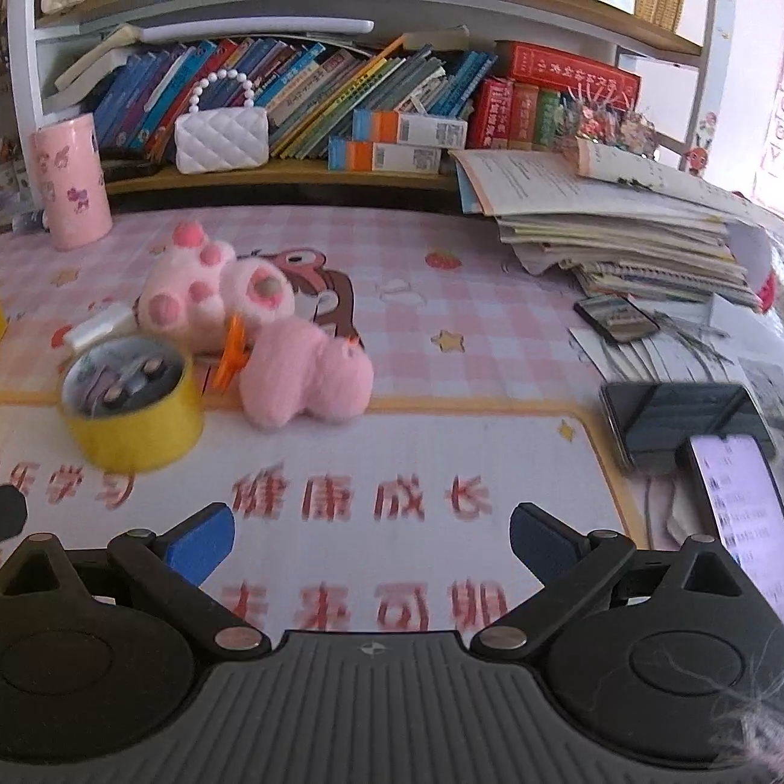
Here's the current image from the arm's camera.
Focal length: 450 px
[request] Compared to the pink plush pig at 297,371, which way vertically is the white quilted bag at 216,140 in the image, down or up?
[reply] up
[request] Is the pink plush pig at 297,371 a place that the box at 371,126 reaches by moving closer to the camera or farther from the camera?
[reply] closer
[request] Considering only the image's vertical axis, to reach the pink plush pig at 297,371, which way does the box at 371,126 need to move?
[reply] down
